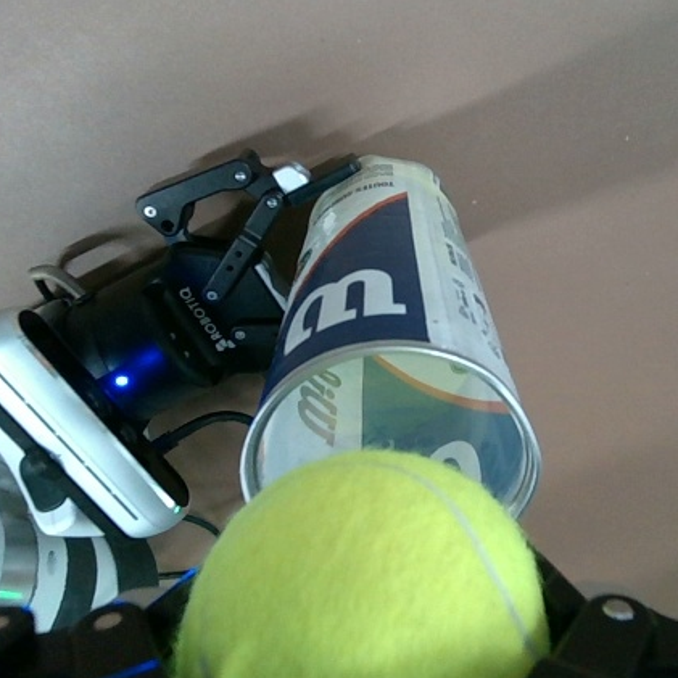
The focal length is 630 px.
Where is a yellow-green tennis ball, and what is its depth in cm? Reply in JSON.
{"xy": [372, 570], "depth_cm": 9.8}
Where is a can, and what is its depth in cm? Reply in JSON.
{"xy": [390, 361], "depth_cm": 16.2}
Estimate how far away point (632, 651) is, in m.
0.10
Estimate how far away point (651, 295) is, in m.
0.39
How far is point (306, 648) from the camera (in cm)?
9.1
